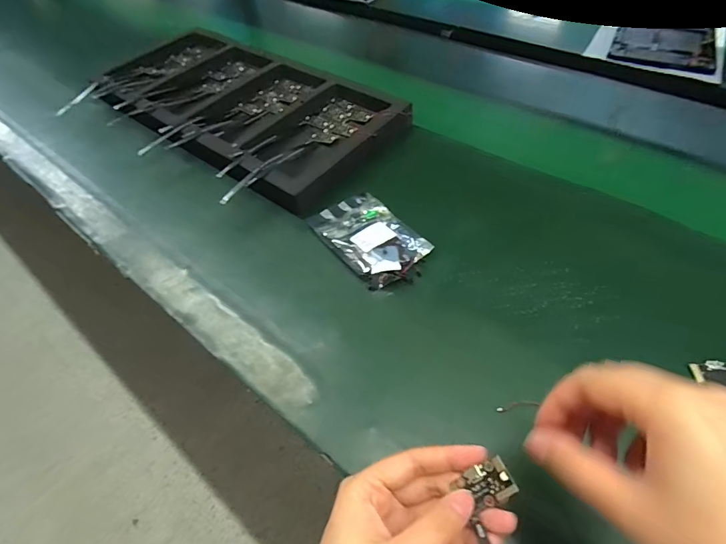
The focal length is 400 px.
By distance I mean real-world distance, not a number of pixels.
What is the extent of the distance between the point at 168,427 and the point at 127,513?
0.20 meters

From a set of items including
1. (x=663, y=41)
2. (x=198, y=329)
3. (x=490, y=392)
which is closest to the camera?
(x=490, y=392)

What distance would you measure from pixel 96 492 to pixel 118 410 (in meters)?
0.19

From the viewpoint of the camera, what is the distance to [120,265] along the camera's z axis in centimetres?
43.2

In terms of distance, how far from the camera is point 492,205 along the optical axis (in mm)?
475

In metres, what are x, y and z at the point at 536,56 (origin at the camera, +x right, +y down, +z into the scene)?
(0.312, -0.387, 0.719)

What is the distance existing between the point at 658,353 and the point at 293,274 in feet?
1.08

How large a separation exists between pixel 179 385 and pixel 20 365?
48.2cm

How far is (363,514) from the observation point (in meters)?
0.23

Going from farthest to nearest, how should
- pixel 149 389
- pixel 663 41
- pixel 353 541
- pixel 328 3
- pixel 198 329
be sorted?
pixel 149 389 > pixel 328 3 > pixel 663 41 > pixel 198 329 > pixel 353 541

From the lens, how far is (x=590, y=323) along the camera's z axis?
0.35 metres

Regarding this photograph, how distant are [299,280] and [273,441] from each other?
0.75m

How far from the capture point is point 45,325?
1.25 meters

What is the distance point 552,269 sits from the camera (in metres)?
0.39

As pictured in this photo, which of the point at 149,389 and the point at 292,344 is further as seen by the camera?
the point at 149,389

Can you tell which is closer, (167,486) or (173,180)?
(173,180)

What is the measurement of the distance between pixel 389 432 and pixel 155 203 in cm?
41.1

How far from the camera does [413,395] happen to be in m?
0.33

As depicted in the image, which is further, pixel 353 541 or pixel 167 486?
pixel 167 486

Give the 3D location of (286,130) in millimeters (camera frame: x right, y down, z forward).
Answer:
(-103, -191, 541)

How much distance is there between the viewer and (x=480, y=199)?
0.48 m

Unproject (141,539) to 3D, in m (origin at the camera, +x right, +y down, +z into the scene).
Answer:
(-0.492, 0.596, 0.892)

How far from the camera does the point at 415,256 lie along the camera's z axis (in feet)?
1.31
